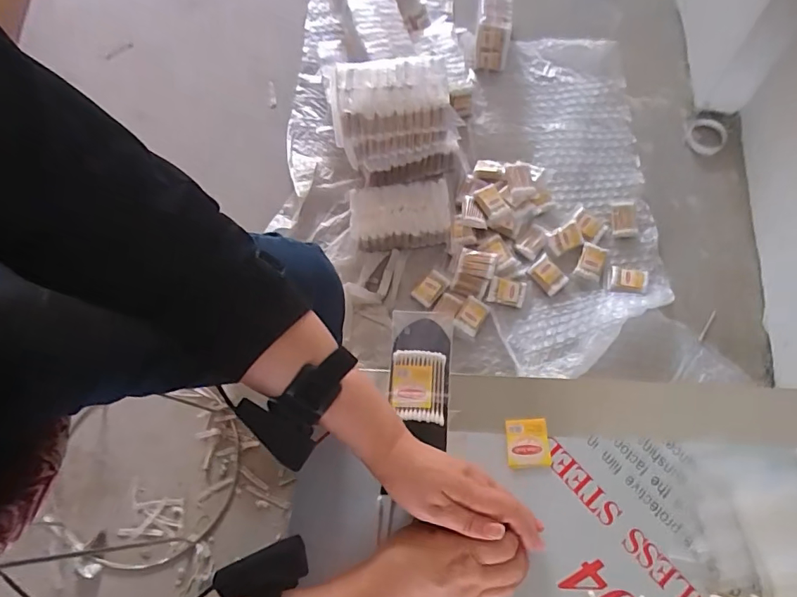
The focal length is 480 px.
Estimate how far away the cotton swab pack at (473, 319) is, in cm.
98.1
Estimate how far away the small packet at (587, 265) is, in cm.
100.4
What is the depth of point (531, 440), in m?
0.469
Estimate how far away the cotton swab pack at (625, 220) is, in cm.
103.5
